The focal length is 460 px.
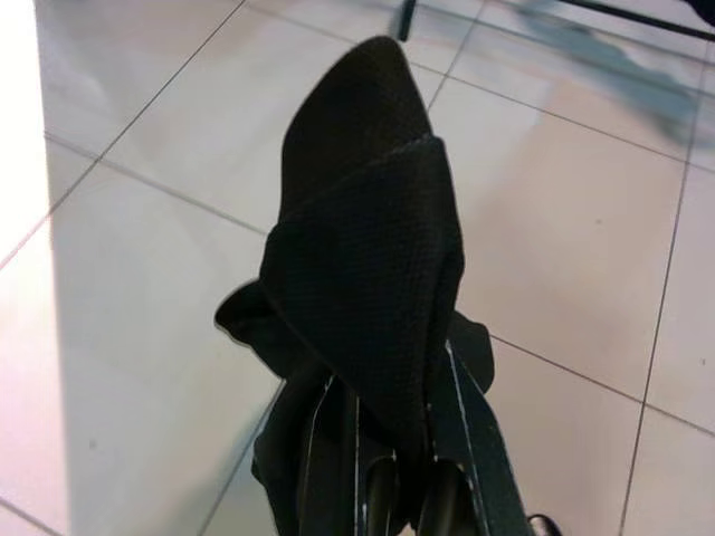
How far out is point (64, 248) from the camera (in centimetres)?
78.3

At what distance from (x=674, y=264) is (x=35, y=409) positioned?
1.122 m

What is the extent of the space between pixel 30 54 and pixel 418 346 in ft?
4.011

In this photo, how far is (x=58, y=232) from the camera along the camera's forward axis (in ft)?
2.603

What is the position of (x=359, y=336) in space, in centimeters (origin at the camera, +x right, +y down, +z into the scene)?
(0.0, 1.0, 6.4)

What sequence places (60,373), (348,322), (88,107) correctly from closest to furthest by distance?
(348,322) → (60,373) → (88,107)

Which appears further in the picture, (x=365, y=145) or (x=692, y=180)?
(x=692, y=180)

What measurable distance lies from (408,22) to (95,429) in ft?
3.390

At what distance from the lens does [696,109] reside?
1.024 metres

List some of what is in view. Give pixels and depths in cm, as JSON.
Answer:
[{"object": "crumpled black garment", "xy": [368, 269], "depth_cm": 6.3}]

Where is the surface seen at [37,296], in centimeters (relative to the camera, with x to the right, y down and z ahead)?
(-54.2, 5.7, 74.4)

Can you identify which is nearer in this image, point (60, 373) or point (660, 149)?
point (60, 373)

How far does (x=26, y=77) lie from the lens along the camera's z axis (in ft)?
3.028

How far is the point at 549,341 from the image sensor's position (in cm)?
78.5

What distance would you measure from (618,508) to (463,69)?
2.953ft

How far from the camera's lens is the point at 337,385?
76 mm

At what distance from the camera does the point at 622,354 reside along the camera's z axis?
30.82 inches

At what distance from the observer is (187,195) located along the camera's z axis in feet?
2.754
